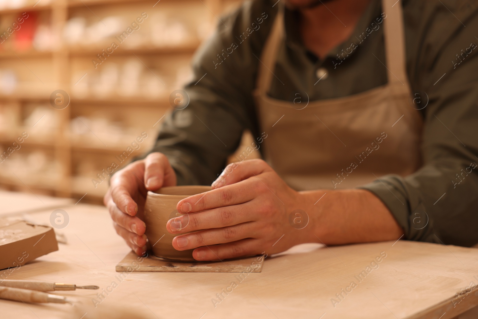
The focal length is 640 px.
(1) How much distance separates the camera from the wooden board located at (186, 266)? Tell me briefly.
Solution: From the viewpoint of this photo, the wooden board located at (186, 266) is 79.4 cm away.
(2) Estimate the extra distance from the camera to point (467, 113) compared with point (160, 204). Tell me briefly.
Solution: The depth of point (467, 113) exceeds that of point (160, 204) by 25.4 cm.
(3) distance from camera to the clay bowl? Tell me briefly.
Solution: The clay bowl is at a depth of 80.2 cm.
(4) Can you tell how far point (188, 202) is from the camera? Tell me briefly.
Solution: Along the camera's viewing axis, point (188, 202) is 78.2 cm out.
